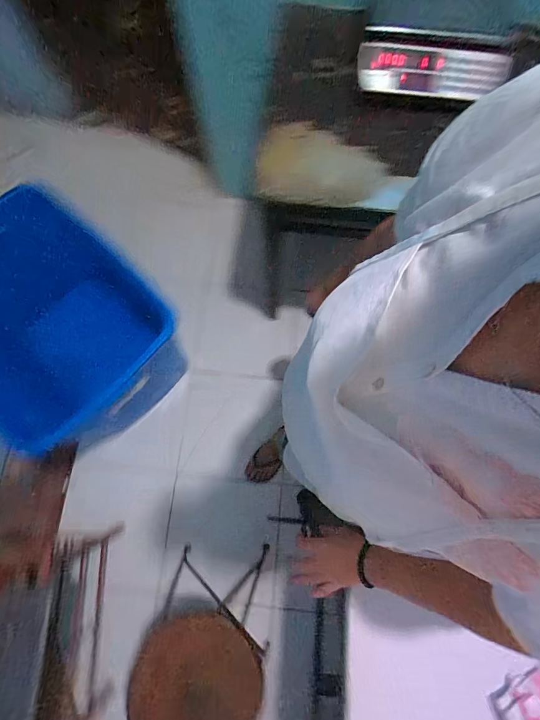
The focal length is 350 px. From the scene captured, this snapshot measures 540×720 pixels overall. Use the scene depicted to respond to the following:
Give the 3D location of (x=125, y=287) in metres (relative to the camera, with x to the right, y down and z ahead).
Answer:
(-0.526, -0.265, 1.271)

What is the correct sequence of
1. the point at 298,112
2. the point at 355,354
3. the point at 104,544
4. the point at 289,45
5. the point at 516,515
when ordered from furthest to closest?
the point at 104,544 → the point at 298,112 → the point at 289,45 → the point at 355,354 → the point at 516,515

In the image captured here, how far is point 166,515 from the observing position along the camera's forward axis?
1.371 metres

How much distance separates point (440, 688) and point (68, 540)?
4.061ft

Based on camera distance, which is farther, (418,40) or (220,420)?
(220,420)

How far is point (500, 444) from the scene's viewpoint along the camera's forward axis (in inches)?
8.18

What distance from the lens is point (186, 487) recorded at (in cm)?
137.9

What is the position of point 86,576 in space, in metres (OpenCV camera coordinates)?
(-0.641, 0.759, 1.223)

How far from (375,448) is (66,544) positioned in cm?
134.4

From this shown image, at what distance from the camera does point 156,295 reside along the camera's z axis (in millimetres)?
1361

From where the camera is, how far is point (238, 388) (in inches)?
58.74

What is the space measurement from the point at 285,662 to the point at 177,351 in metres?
1.124

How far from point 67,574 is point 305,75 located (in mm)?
1660

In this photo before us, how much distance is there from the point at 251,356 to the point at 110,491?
788 mm

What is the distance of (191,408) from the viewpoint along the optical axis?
1.452 metres

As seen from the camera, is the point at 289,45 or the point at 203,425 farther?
the point at 203,425

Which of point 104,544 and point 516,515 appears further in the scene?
point 104,544

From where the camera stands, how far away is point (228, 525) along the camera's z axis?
1.342m

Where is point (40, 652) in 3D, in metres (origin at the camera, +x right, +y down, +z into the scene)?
(-0.709, 0.903, 1.077)

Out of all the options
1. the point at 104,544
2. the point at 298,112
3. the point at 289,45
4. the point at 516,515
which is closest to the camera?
the point at 516,515

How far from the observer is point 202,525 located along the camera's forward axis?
1322 mm

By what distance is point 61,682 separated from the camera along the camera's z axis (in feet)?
3.530

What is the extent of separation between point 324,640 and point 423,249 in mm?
1312
